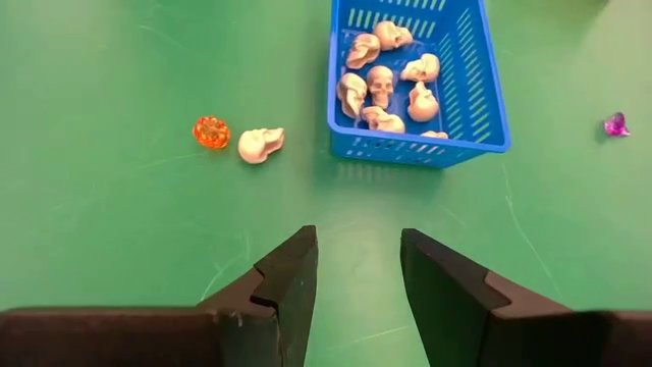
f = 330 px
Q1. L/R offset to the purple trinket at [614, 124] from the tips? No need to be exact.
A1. 25 cm to the right

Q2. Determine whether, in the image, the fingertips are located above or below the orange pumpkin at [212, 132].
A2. below

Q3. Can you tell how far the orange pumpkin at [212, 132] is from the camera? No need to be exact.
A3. 22 cm

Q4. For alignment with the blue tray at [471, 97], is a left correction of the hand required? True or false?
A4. false

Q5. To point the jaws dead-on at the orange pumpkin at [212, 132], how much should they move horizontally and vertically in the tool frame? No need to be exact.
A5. 9 cm to the left and 1 cm up

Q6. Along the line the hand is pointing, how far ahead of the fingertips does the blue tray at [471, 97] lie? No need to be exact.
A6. 15 cm

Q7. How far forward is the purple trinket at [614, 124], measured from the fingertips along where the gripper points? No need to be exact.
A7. 20 cm

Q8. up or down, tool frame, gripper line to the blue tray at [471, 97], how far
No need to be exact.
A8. 3 cm up

